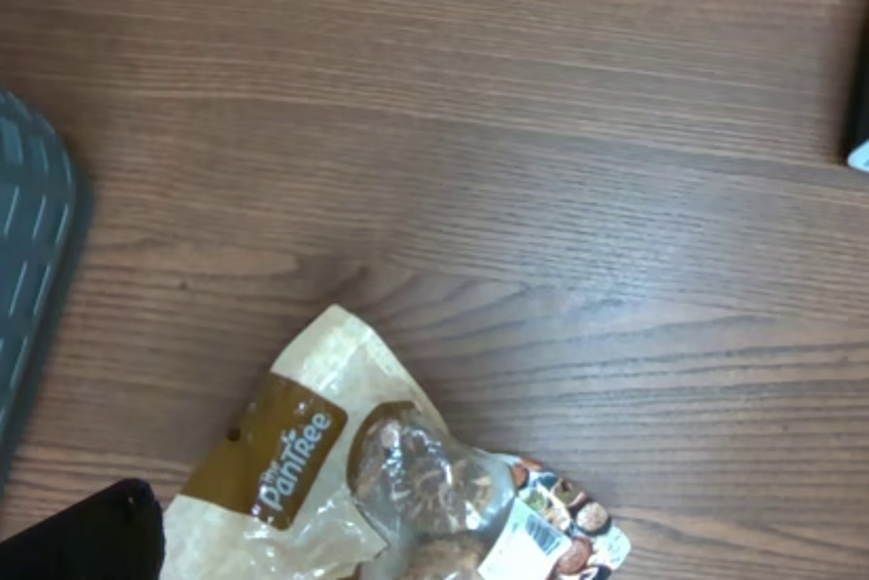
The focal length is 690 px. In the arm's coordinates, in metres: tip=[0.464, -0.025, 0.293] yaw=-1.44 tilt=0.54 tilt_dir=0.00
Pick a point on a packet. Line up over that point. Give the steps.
Packet: pixel (344, 515)
Spot straight below the gripper: (468, 377)
Gap right in the image ≈ -0.062 m
Gap up in the image ≈ -0.067 m
Image right, in the arm's axes = (cos(yaw), sin(yaw)) = (cos(-1.44), sin(-1.44)) = (0.130, -0.991)
Image up, in the arm's axes = (-sin(yaw), cos(yaw)) = (0.991, 0.130)
Move = gap right * image right + gap up * image up = -0.062 * (0.130, -0.991) + (-0.067) * (0.991, 0.130) = (-0.074, 0.053) m
New position = tip + move = (0.464, -0.025) + (-0.074, 0.053) = (0.390, 0.028) m
Distance to move = sqrt((-0.074)^2 + 0.053^2) = 0.091 m
Already lined up (within 0.02 m)? 0.091 >= 0.02, so no
